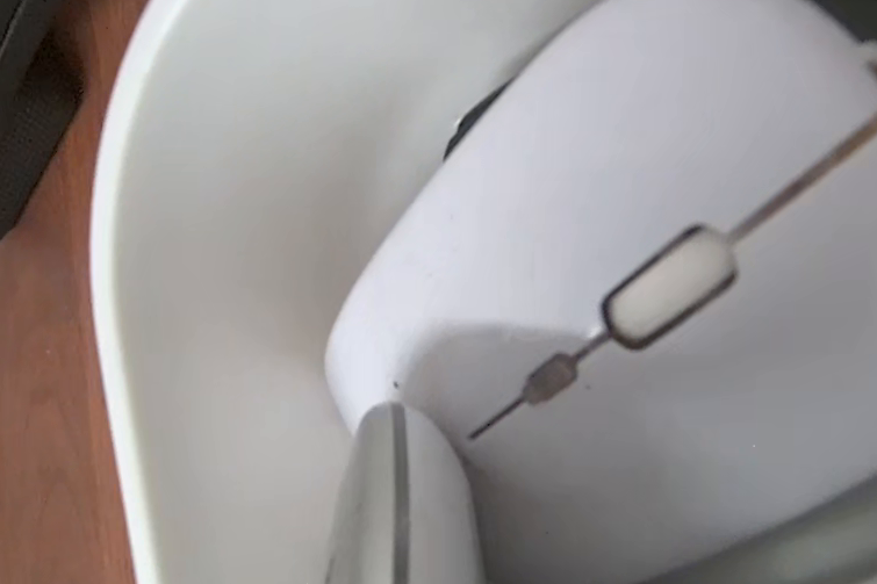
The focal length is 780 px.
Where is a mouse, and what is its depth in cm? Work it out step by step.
Position in the image: (671, 298)
Edge pixels: (501, 93), (836, 492)
Span in pixels = √((836 − 501)² + (492 − 93)²) = 521 px
Actual span ≈ 5.7 cm
Depth = focal length × actual span / span in pixels = 780 × 5.7 / 521 = 8.5 cm
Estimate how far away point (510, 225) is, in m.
0.097
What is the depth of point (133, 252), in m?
0.126
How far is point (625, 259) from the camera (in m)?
0.088
